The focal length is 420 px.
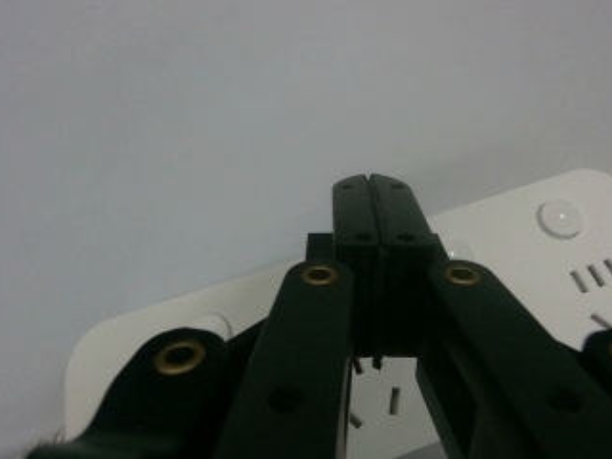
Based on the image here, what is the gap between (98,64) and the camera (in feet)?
0.807

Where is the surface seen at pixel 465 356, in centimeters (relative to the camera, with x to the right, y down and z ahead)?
(2.4, 1.9, 6.1)

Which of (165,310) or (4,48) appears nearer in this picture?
(165,310)

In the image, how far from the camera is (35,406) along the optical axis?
163mm

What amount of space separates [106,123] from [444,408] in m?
0.218

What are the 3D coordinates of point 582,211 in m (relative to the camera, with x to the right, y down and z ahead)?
(0.098, -0.006, 0.139)

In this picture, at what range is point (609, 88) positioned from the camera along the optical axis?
201mm

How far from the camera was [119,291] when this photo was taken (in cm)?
18.0

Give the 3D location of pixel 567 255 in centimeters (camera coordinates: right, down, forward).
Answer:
(8.8, 0.9, 13.3)

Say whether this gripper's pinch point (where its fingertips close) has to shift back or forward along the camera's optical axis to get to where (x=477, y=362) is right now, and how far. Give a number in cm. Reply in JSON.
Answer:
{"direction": "back", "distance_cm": 5.0}

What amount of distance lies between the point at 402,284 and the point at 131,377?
51 millimetres

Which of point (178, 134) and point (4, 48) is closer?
point (178, 134)

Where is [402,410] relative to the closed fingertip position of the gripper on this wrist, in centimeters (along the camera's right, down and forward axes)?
(1.5, 5.7, 1.2)

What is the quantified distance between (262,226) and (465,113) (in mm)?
116

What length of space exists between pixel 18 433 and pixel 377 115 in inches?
7.85

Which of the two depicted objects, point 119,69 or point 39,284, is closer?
point 39,284

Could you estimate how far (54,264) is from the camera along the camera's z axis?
189 mm

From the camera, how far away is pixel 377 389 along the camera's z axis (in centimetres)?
12.2

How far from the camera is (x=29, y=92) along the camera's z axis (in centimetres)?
24.1

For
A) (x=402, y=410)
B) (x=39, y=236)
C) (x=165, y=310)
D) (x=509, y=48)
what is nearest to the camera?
(x=402, y=410)

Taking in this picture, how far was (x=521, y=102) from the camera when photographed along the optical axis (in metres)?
0.203

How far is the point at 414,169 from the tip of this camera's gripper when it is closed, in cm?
9.6

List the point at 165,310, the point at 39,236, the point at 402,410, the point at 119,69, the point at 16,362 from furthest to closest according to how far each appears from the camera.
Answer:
the point at 119,69
the point at 39,236
the point at 16,362
the point at 165,310
the point at 402,410

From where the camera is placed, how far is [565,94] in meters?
0.202

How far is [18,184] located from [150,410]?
20.3cm

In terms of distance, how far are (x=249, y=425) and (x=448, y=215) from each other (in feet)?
0.378

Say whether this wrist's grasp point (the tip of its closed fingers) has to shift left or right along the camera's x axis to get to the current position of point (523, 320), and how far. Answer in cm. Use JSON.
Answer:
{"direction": "right", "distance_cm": 2.1}
